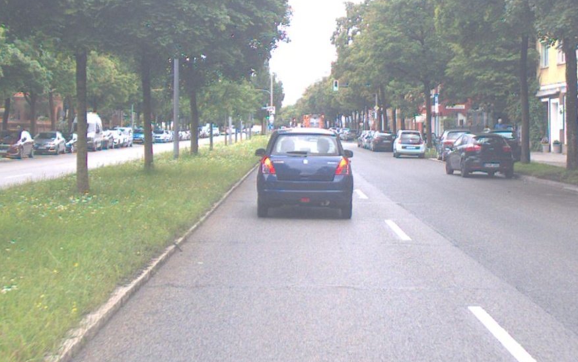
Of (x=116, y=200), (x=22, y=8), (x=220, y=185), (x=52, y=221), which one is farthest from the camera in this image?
(x=220, y=185)

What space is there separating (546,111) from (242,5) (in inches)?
1408

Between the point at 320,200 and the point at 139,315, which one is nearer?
the point at 139,315

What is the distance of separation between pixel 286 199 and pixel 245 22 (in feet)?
33.5

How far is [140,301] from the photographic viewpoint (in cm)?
955

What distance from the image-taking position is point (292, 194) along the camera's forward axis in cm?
1754

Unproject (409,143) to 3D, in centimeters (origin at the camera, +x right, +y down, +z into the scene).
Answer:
(680, -203, 5971)

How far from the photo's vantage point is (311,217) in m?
18.3

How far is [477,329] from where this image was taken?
8.35m

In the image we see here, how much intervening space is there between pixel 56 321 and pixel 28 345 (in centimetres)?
106

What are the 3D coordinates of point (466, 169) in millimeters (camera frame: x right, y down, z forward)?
(6011, -356, 35857)

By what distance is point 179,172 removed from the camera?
2873cm

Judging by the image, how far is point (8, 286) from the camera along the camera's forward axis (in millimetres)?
8646

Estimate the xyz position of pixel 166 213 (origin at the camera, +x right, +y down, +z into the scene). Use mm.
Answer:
(-1713, 425, 15109)

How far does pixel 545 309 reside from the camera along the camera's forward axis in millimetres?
9129

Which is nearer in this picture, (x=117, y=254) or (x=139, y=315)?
(x=139, y=315)

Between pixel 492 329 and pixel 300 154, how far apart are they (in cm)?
952

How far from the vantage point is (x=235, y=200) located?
22.4 meters

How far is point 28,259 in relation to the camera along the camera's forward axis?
10184 mm

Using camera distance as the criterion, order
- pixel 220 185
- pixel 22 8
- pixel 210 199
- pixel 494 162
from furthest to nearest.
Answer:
pixel 494 162, pixel 220 185, pixel 210 199, pixel 22 8

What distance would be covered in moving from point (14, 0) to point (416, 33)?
54944 millimetres

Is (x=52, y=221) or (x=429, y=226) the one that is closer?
(x=52, y=221)

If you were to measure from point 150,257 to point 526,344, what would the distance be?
16.3ft
